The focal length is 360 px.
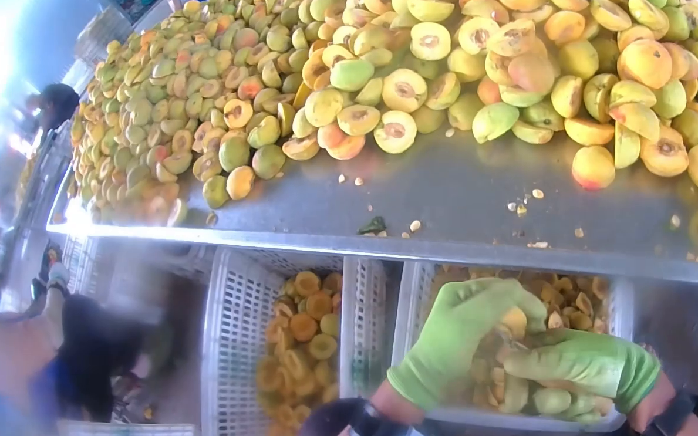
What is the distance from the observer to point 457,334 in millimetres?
259

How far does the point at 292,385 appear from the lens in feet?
2.390

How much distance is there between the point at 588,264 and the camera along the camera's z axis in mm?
293

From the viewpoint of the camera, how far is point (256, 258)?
83.5cm

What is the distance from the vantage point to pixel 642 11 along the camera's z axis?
12.05 inches

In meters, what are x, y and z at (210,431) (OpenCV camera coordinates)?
(-0.321, 0.405, 0.614)

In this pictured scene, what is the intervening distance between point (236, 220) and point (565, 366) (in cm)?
52.9

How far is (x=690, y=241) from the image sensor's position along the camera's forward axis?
0.287 m

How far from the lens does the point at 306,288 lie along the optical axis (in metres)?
0.865

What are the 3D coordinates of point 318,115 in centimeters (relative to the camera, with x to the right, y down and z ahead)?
(-5.0, -14.5, 50.5)

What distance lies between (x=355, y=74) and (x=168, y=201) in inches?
17.91

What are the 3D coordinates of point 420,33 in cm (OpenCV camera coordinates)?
(8.2, -26.6, 46.2)

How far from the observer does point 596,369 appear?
0.684 feet

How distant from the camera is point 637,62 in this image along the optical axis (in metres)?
0.310

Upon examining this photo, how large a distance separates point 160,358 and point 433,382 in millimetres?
1090
